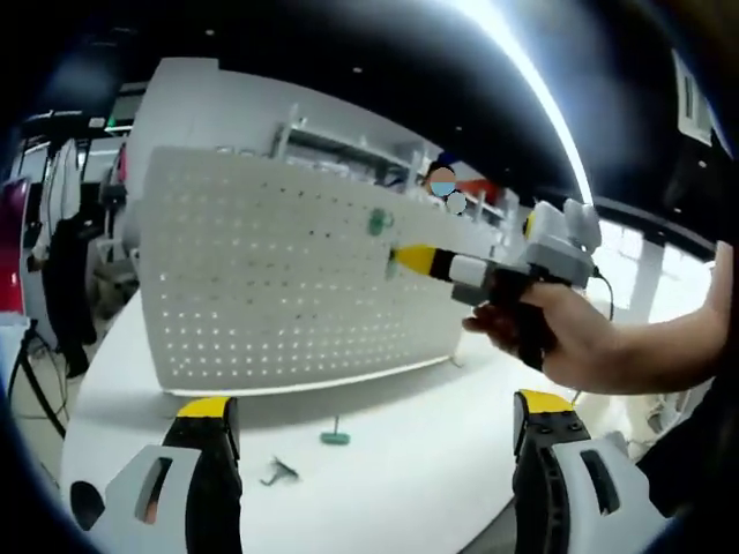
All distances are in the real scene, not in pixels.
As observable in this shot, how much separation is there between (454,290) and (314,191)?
0.23 m

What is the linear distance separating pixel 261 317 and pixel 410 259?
0.23 metres

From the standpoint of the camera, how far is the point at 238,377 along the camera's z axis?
33.5 cm

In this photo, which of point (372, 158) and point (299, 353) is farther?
point (372, 158)

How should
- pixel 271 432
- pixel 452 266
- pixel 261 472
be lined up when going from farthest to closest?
pixel 271 432 → pixel 261 472 → pixel 452 266

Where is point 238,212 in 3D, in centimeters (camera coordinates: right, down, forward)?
(-17.0, -8.7, 26.7)

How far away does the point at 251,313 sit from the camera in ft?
1.04

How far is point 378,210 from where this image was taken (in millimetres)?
377

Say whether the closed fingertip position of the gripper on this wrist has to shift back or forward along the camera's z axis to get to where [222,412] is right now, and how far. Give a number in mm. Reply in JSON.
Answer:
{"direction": "back", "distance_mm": 47}

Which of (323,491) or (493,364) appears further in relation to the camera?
(493,364)

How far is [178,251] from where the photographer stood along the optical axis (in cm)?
23.5

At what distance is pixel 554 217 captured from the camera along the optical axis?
0.519 ft

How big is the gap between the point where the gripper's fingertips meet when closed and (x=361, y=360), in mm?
360

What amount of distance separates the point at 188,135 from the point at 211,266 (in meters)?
2.66

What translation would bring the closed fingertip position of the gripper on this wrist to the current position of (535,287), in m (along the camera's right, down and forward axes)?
(0.128, -0.046, 0.037)

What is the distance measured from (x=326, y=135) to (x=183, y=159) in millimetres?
2192

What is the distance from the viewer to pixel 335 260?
366 mm

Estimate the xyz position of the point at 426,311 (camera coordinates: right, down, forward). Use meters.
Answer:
(0.116, 0.062, 0.525)

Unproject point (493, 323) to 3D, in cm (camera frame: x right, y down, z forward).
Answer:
(11.0, 3.8, 20.3)

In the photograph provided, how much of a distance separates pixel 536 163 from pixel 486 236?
3941 millimetres

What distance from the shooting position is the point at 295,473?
0.23 metres

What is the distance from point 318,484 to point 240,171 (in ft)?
1.34

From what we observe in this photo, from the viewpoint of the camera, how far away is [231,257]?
28.0 cm

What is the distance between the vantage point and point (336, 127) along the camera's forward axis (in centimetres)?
256.8

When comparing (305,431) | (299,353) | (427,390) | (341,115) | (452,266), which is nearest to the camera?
(452,266)

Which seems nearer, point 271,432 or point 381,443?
point 271,432

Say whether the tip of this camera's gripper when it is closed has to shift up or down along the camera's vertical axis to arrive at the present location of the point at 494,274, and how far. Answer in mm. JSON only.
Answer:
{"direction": "up", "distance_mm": 57}
